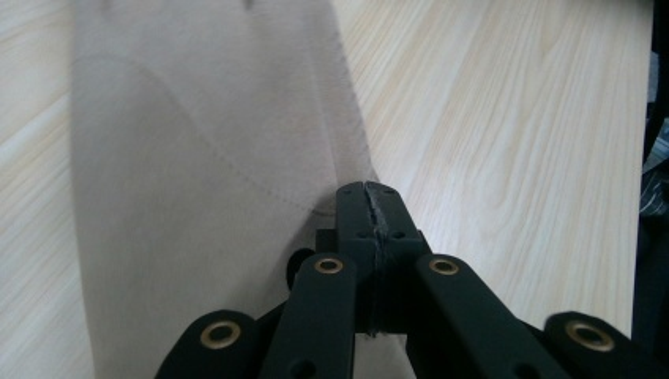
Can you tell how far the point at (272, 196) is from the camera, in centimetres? The depth is 10.4 cm.
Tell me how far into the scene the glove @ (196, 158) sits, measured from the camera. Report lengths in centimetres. It's about 10.3 cm away.
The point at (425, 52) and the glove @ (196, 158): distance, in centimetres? Approximately 12.2 cm.
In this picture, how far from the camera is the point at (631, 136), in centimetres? The depth is 18.1 cm.
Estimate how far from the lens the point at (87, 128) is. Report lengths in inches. 4.6 in.
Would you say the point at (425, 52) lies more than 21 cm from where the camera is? no
